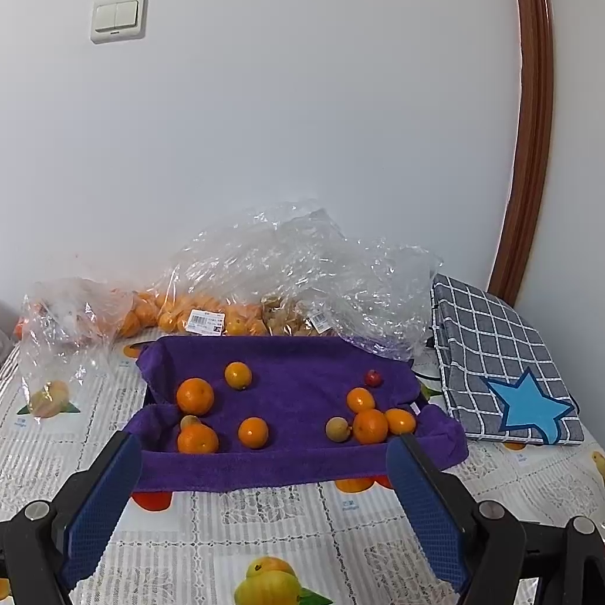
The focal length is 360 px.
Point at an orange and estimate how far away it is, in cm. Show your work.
Pixel: (193, 396)
Edge pixels: (176, 396), (213, 396)
Size in the image = 213 - 176 = 37 px
Real size ~ 4.2 cm
Distance from the camera = focal length * real size / size in the image = 360 * 4.2 / 37 = 40.9 cm
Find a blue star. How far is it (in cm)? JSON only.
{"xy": [529, 407], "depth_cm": 40.9}
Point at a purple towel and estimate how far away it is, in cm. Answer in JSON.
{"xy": [304, 378], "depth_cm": 48.0}
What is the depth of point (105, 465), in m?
0.090
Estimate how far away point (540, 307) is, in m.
0.605
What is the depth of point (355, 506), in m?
0.319
